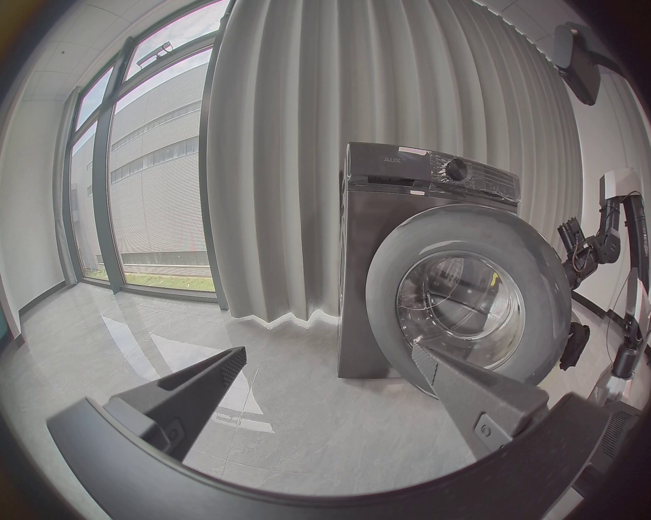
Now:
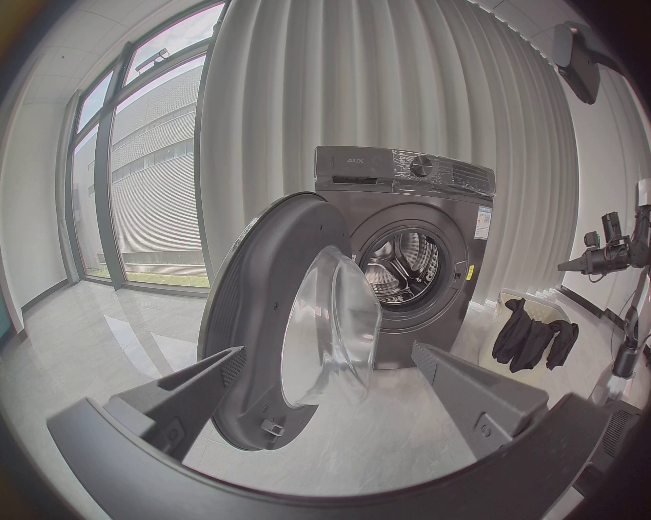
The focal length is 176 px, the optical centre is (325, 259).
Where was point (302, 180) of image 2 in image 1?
[317, 180]
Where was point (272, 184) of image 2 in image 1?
[286, 183]
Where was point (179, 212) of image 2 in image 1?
[182, 212]
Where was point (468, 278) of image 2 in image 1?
[492, 284]
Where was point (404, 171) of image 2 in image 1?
[440, 174]
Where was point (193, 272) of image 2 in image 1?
[193, 273]
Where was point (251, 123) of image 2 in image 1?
[264, 117]
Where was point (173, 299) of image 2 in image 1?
[176, 303]
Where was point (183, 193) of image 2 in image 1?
[186, 192]
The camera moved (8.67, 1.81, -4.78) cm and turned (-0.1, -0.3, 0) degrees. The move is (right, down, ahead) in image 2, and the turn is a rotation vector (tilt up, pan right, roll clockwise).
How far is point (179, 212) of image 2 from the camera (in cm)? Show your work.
Same point in image 1: (182, 212)
Lens distortion: too large to triangulate
Depth by eye ≈ 110.5 cm
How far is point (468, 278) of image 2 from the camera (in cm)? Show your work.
Same point in image 1: (492, 284)
Lens distortion: too large to triangulate
Depth by eye ≈ 51.7 cm
